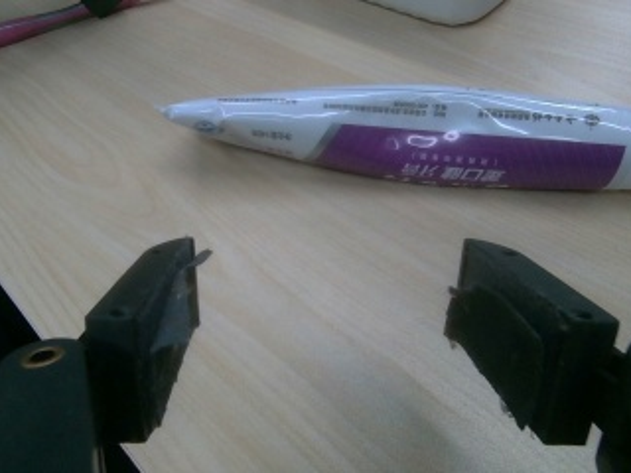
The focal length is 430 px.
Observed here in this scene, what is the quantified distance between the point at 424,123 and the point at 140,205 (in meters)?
0.12

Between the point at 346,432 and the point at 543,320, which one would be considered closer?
the point at 543,320

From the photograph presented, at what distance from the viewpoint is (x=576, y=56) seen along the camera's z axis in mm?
223

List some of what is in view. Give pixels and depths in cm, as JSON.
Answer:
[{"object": "tube", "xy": [462, 138], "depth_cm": 16.3}]

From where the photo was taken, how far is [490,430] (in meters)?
0.13

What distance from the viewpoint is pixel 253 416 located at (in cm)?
13.4

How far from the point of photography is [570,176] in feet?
0.53

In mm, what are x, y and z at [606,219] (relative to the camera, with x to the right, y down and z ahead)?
(108, -6, 166)

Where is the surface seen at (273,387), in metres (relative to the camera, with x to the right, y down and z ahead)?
(-0.014, 0.049, 0.138)

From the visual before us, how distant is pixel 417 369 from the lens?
0.455 ft

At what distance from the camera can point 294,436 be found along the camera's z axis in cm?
12.9

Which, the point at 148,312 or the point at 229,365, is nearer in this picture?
the point at 148,312

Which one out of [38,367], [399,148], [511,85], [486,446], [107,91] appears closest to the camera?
[38,367]

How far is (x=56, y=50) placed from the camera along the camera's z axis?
0.888ft

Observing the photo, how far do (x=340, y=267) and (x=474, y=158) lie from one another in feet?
0.21

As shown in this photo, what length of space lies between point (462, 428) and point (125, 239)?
0.472ft

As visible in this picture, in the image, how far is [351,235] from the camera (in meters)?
0.17

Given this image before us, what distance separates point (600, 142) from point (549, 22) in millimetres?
126
